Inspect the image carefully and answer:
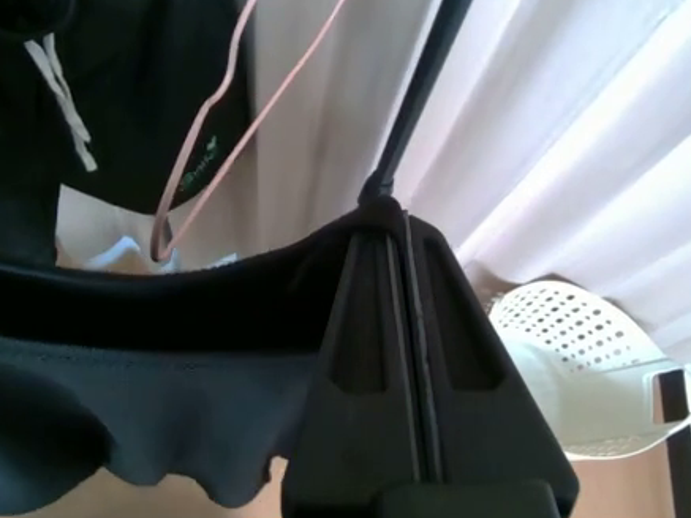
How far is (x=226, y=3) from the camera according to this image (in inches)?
24.06

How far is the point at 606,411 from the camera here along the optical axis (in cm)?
119.6

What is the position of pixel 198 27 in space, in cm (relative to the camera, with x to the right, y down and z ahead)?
(-17.1, -27.1, 60.2)

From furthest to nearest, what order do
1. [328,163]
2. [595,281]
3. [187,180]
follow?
[595,281], [328,163], [187,180]

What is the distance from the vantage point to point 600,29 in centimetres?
58.1

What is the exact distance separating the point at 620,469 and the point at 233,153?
1277mm

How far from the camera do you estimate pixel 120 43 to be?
0.543 metres

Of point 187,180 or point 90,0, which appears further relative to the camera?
point 187,180

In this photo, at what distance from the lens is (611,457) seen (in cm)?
100.2

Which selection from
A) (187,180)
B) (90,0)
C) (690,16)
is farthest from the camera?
(187,180)

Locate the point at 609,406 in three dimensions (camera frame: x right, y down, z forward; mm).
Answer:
(623, 348, 1193)

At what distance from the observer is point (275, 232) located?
111.7 centimetres

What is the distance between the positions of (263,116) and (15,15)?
1.252 ft

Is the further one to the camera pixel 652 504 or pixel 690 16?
pixel 652 504

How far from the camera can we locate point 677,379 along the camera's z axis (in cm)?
139.0

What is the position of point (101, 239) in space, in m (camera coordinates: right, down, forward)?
(-0.596, -0.048, 1.277)

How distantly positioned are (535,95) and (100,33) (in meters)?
0.532

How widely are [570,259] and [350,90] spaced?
58.4cm

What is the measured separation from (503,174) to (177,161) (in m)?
0.495

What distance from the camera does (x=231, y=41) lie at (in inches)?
25.33

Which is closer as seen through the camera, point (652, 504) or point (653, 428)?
point (653, 428)

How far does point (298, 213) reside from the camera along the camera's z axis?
3.640 ft

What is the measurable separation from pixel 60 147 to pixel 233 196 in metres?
0.533
